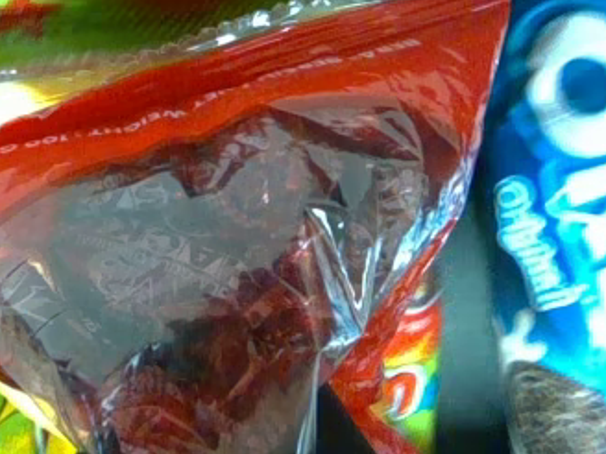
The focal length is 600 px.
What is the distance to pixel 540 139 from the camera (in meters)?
0.135

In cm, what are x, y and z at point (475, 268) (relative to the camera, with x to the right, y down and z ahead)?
(4.8, 1.1, 18.1)

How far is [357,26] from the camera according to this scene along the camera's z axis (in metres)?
0.089

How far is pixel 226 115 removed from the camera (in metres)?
0.081

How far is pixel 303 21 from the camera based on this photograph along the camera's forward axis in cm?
8.8

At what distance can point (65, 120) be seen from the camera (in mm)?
76

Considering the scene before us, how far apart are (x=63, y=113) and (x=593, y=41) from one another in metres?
0.104

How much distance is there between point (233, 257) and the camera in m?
0.077

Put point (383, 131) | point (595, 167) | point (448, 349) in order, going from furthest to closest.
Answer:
point (448, 349) → point (595, 167) → point (383, 131)

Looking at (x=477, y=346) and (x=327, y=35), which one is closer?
(x=327, y=35)

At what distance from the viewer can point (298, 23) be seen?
0.088 meters

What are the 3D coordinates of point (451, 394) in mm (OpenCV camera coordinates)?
(43, 50, 190)

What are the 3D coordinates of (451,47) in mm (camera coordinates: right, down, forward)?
(22, -28, 94)

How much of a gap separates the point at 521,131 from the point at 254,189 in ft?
0.263

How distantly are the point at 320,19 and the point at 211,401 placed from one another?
0.056m

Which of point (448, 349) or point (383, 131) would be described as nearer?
point (383, 131)

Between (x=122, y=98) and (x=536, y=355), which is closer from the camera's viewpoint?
(x=122, y=98)

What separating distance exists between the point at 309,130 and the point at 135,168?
25 millimetres

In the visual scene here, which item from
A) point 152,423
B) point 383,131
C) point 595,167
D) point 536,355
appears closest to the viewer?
point 152,423

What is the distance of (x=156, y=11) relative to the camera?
13.7cm

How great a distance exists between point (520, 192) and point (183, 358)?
0.096 metres

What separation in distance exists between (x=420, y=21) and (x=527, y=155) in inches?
2.23

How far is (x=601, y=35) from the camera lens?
125mm
